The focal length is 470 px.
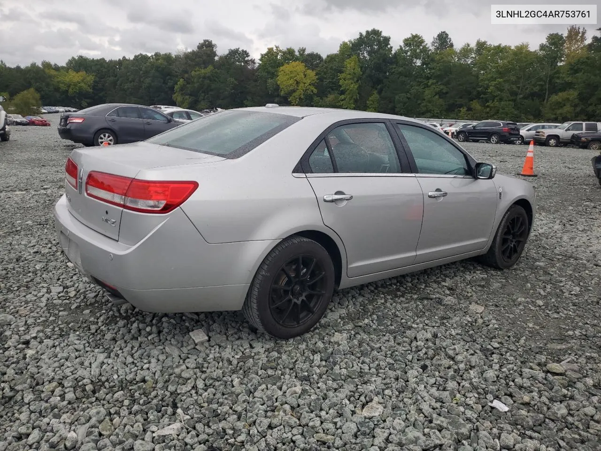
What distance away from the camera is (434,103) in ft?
222

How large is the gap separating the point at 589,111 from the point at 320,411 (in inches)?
2257

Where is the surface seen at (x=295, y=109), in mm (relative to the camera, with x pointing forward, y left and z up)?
(3633, 38, 892)

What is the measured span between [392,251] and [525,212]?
2135 millimetres

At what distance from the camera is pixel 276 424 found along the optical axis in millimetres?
2355

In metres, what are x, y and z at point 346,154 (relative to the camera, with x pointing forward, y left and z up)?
(3.34, -0.33, 0.50)

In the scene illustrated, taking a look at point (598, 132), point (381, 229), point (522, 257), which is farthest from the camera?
point (598, 132)

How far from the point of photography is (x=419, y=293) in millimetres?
4059

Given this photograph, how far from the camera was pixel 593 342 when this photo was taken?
11.0 feet

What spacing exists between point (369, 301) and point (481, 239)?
1.31 metres

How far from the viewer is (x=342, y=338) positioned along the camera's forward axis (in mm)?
3215

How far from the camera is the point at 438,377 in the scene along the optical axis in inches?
110

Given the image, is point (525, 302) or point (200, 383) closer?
point (200, 383)

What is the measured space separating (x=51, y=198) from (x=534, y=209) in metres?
6.63

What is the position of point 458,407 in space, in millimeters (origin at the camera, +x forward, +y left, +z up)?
(2541, -845, -976)

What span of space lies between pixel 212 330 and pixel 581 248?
4.67 metres

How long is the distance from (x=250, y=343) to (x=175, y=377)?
1.80ft

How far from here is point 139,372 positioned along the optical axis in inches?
108

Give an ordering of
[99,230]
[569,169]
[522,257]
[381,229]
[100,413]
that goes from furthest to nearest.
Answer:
1. [569,169]
2. [522,257]
3. [381,229]
4. [99,230]
5. [100,413]

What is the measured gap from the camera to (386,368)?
2.88 meters

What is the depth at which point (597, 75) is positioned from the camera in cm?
4956

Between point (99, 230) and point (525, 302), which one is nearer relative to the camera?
point (99, 230)
